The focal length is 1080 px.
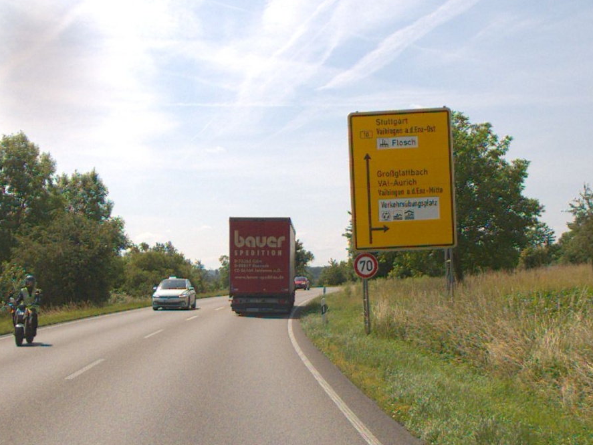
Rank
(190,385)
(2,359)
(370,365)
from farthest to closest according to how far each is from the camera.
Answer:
(2,359) → (370,365) → (190,385)

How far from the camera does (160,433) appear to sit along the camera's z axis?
10.6 metres

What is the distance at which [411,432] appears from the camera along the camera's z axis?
11.0 meters

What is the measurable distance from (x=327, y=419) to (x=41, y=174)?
57.8 meters

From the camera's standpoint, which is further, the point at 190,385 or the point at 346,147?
the point at 346,147

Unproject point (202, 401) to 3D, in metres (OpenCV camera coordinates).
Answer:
(-1.18, 2.15, 13.50)

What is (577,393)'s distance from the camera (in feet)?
42.9

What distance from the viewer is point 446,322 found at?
20.5m

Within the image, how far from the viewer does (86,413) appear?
12.1 metres

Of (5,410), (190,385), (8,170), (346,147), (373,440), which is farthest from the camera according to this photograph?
(8,170)

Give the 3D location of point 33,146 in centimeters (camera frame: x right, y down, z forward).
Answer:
(-1727, -478, 7032)

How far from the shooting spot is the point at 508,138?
211 ft

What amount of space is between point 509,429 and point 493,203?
4962 centimetres

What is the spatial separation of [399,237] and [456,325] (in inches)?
267

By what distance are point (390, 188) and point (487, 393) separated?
43.4 ft

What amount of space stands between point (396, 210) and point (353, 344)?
3.79 metres

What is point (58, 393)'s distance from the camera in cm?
1409

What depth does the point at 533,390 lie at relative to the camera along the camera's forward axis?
46.0 feet

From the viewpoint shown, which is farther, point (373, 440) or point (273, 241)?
point (273, 241)

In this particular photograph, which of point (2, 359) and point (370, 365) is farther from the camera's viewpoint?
point (2, 359)

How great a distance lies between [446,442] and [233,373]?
781cm

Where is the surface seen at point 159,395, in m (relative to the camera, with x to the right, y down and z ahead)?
(-1.80, 2.17, 14.02)

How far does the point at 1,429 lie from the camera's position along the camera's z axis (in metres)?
10.7
